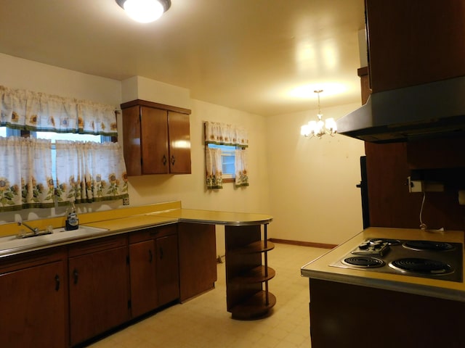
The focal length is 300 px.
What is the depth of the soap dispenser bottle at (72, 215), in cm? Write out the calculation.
Edge pixels: (71, 201), (71, 230)
Actual size: about 27.3 cm
Apparent size = 230 - 201 = 29 px
Distance from the camera = focal length * actual size / apparent size = 300 * 27.3 / 29 = 282.4 cm
